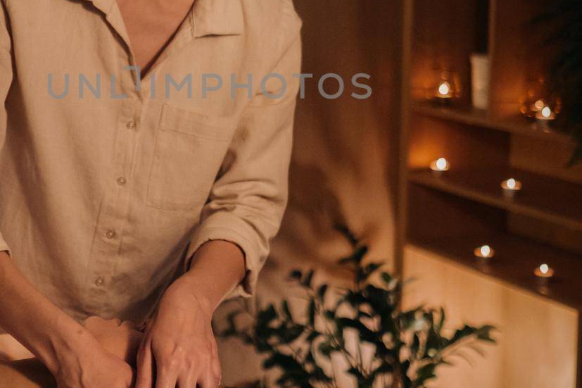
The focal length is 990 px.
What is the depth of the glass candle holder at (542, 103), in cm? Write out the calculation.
Edge pixels: (542, 77), (542, 124)
Actual size ≈ 13.0 cm
Size in pixels = 124 − 77 = 47 px
Distance = focal length × actual size / size in pixels = 990 × 13.0 / 47 = 273.8 cm
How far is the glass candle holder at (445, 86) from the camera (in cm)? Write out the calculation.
Edge pixels: (447, 69), (447, 104)
Actual size ≈ 10.7 cm
Size in pixels = 104 − 69 = 35 px
Distance = focal length × actual size / size in pixels = 990 × 10.7 / 35 = 302.7 cm
